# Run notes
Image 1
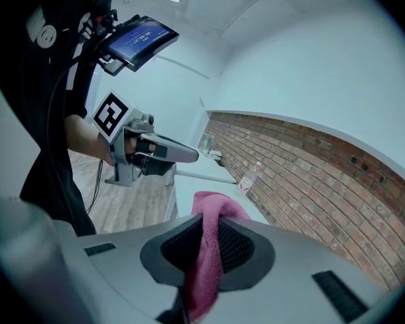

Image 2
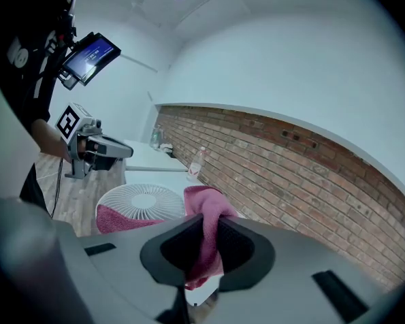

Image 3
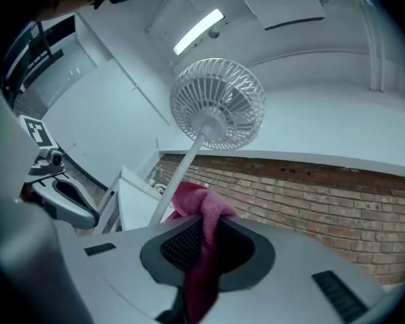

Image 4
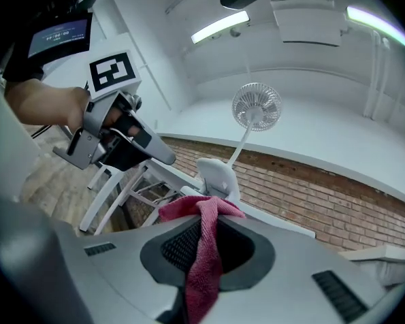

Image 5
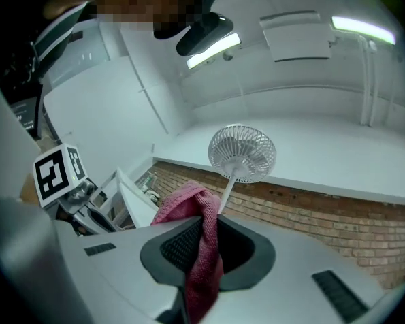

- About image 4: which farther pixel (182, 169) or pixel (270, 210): pixel (182, 169)
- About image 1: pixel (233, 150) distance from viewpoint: 1.178 m
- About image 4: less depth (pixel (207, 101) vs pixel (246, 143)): pixel (246, 143)
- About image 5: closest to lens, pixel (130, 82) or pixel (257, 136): pixel (257, 136)
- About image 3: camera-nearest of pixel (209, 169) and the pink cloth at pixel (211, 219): the pink cloth at pixel (211, 219)
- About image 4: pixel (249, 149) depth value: 0.986 m
